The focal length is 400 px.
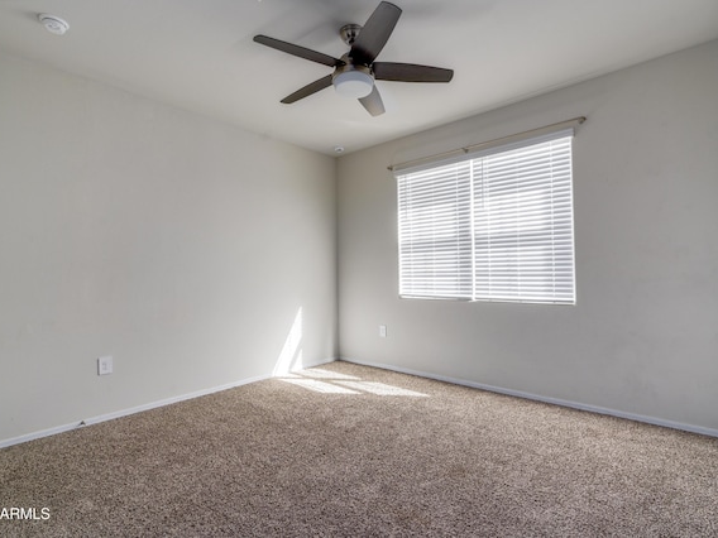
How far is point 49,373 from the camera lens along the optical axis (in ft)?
8.72

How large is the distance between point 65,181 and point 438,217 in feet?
9.79

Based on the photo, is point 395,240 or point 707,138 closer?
point 707,138

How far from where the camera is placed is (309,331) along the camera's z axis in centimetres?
441

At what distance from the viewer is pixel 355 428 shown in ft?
8.65

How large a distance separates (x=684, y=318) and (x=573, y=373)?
2.66 feet

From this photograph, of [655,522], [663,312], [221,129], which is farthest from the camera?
[221,129]

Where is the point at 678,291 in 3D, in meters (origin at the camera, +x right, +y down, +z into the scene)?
(2.07, 0.14, 2.55)

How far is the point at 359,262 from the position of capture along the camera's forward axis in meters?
4.50

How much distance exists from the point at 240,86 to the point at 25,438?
2.75 meters

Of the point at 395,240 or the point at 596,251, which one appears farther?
the point at 395,240

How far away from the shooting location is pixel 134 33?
2.32 m

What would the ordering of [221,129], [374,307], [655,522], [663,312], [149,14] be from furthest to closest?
[374,307]
[221,129]
[663,312]
[149,14]
[655,522]

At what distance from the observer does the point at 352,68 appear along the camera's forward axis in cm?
217

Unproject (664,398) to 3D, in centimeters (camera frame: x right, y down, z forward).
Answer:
(202, 86, 260)

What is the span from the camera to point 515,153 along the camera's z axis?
10.8 feet

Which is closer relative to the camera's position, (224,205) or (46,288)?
(46,288)

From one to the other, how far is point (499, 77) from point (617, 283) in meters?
1.70

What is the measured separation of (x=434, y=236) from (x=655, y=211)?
177cm

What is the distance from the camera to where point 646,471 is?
6.62ft

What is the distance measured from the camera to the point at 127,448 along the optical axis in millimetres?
2398

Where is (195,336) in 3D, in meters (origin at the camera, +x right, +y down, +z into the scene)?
(-1.41, 0.58, 3.45)

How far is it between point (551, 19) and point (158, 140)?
2912 millimetres
